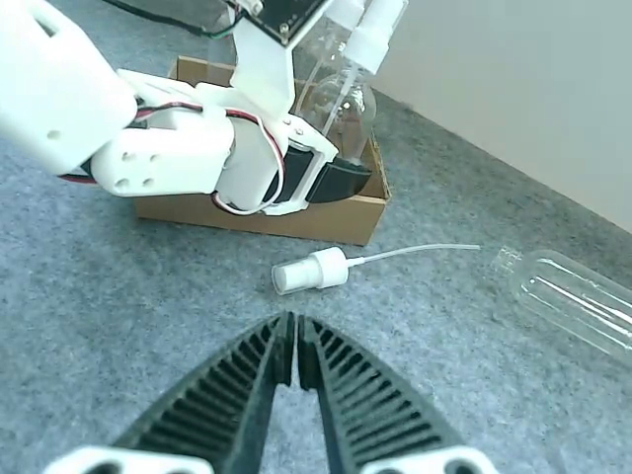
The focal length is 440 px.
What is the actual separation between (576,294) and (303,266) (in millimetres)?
205

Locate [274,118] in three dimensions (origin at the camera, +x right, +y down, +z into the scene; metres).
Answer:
(-0.024, -0.055, 0.202)

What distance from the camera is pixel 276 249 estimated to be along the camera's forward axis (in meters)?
0.28

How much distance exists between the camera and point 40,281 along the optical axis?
228mm

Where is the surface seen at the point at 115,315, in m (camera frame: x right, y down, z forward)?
(-0.106, 0.039, 0.224)

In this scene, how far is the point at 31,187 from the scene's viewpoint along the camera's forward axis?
0.899 ft

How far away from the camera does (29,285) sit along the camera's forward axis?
225mm

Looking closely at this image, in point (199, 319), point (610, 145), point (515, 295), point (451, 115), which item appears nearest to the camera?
point (199, 319)

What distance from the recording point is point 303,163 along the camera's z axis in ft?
0.75

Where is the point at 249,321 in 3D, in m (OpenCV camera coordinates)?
(-0.042, 0.045, 0.240)

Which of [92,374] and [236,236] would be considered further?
[236,236]

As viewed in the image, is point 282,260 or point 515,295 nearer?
point 282,260

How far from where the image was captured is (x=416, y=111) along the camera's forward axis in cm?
48.7

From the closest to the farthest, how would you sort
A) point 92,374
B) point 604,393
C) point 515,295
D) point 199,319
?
point 92,374, point 199,319, point 604,393, point 515,295

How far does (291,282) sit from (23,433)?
5.37 inches

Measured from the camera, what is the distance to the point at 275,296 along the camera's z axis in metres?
0.26

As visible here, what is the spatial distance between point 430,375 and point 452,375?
0.01m

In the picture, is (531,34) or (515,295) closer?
(515,295)

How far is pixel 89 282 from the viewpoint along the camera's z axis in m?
0.23

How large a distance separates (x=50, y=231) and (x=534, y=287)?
31.2 cm

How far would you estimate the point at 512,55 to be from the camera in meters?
0.41

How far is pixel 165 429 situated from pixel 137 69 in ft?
1.34

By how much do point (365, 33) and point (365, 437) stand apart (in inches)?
8.55
